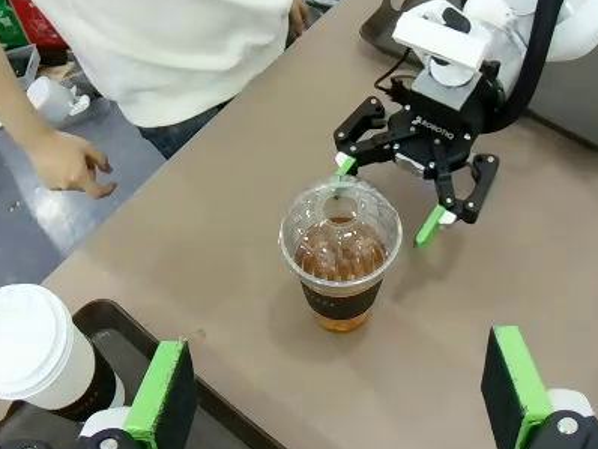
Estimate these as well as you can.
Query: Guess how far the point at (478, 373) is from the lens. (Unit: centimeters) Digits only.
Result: 49.2
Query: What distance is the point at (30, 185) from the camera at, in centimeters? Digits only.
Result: 179.9
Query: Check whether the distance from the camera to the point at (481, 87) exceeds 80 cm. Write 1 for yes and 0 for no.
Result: 0
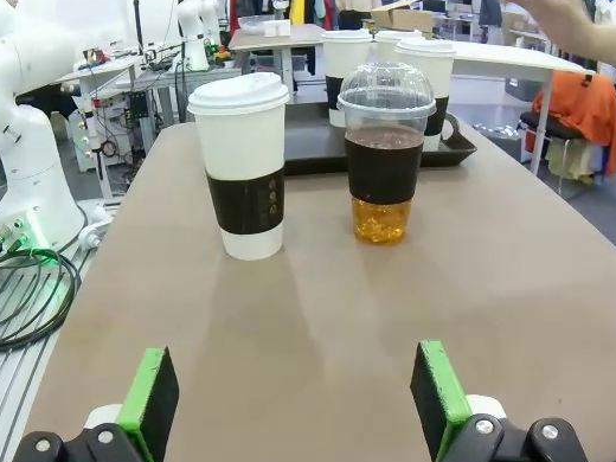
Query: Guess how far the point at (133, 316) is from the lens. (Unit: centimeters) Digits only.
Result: 35.1
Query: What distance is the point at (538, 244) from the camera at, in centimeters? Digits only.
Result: 42.6
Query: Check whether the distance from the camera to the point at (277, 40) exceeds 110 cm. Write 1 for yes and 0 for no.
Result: 1
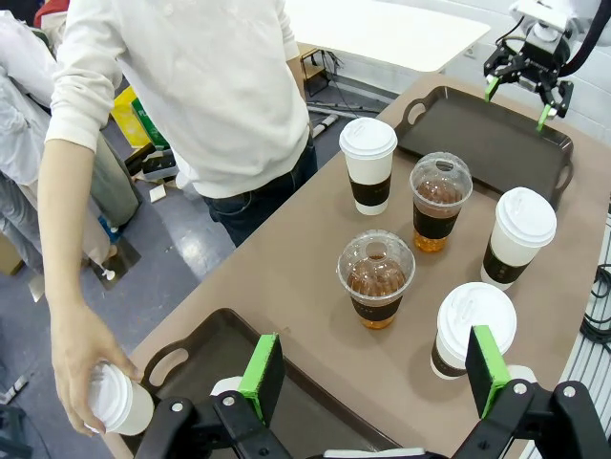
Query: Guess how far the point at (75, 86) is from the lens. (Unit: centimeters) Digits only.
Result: 38.4
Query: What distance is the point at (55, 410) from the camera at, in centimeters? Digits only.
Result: 135.0
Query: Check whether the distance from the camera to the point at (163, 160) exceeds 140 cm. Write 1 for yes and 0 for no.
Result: 1
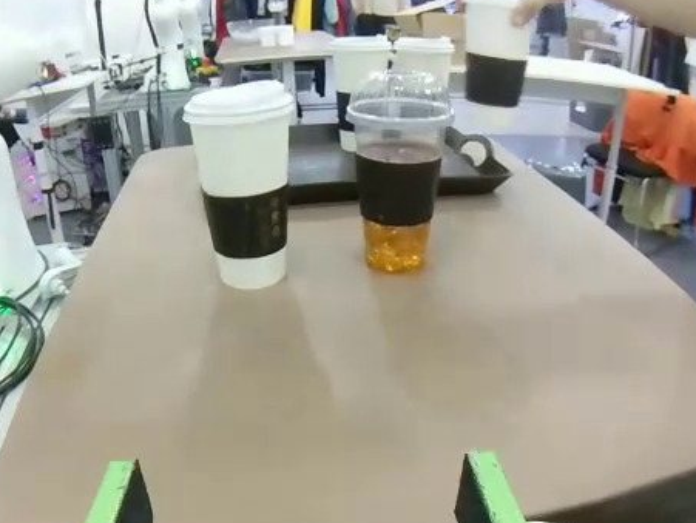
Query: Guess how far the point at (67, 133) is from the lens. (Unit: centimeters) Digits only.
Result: 281.0
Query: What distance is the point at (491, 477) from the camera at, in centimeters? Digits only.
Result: 11.7
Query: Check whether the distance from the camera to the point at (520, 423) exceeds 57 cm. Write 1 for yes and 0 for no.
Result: 0
